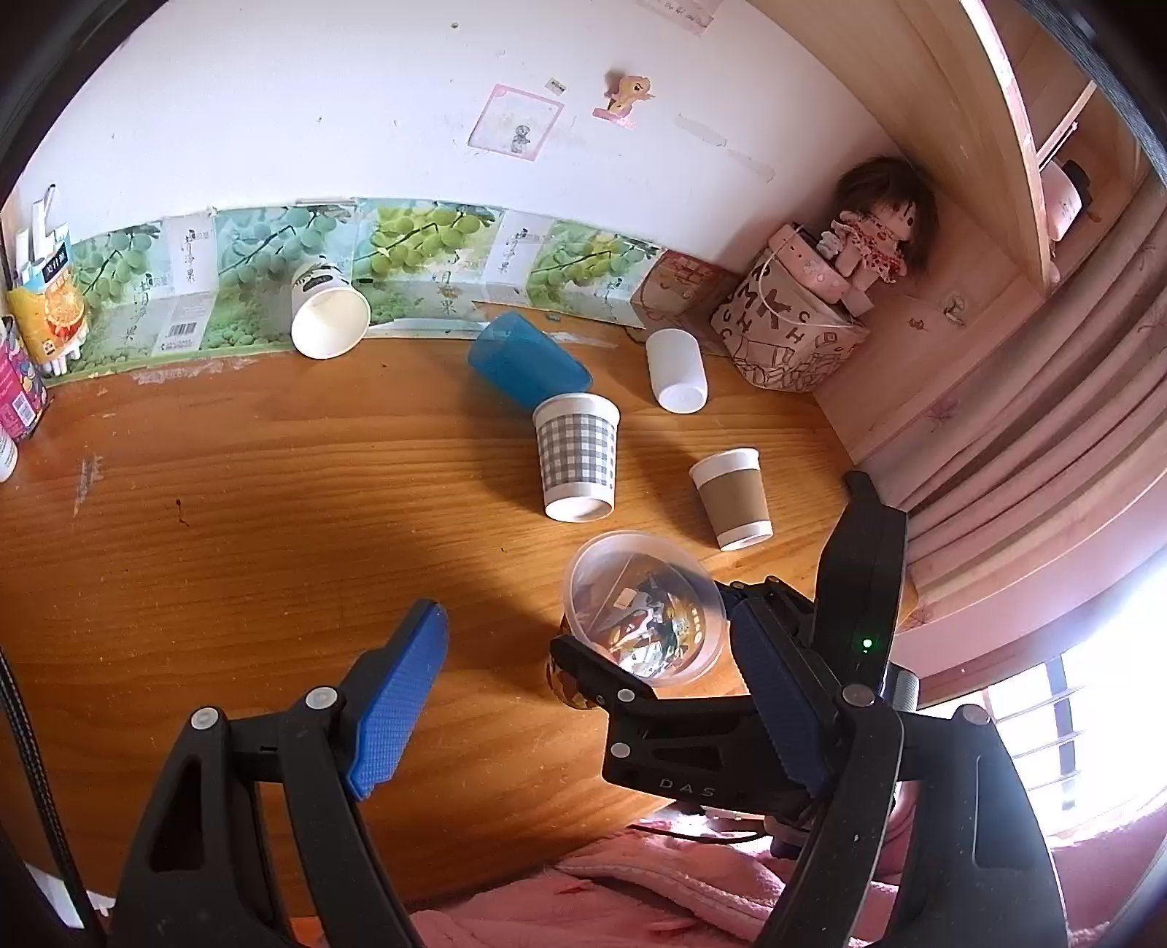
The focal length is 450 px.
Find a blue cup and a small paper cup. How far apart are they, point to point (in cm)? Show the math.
Blue cup: pixel (520, 360), depth: about 36.7 cm
Small paper cup: pixel (573, 426), depth: about 33.7 cm
Offset in the image plane: about 7.7 cm
Depth offset = 36.7 - 33.7 = 3.0 cm
Total distance = sqrt(offset in the image plane^2 + depth offset^2) = sqrt(7.7^2 + 3.0^2) = 8.3 cm
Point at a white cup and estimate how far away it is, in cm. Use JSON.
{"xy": [330, 314], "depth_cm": 31.2}
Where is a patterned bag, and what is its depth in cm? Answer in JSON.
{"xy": [784, 337], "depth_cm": 54.5}
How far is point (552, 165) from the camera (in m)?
0.365
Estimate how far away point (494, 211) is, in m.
0.392
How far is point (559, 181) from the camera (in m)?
0.386
